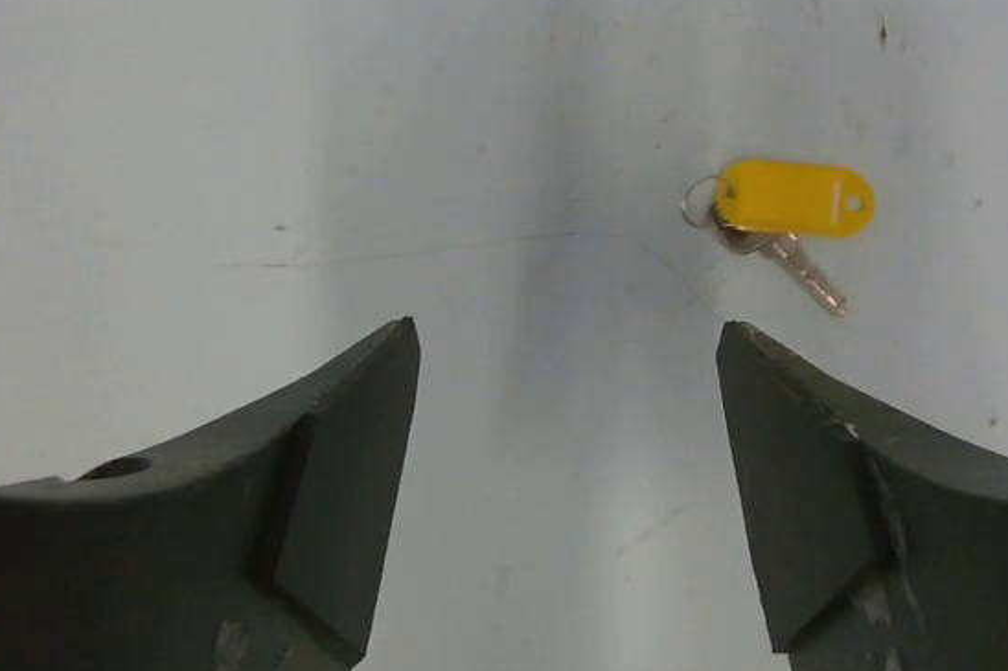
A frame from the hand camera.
> What does the yellow-tagged key measure across (centimeters)?
2.1
> Work out how far the yellow-tagged key is from the camera's viewpoint. In centimeters, please.
22.6
> Sanity check: how long is the yellow-tagged key really (centimeters)?
4.9
